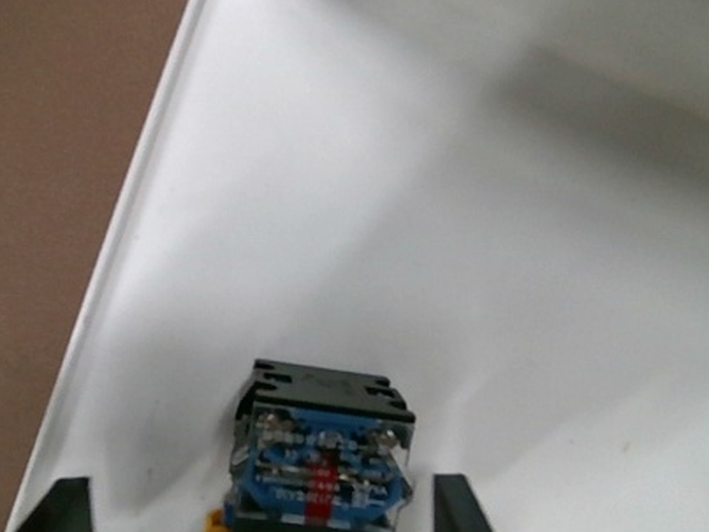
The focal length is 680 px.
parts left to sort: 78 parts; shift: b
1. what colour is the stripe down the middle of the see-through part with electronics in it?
red
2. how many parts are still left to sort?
there are 78 parts left to sort.
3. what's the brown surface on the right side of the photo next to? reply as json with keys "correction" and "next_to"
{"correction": "the brown surface is on the left side, not the right", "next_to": "the raised edge of the white surface"}
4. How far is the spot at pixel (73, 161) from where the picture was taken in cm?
21.8
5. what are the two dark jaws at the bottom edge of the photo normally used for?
gripping and picking things up
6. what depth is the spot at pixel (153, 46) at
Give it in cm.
21.5
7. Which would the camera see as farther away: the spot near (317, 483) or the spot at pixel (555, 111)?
spot at pixel (555, 111)
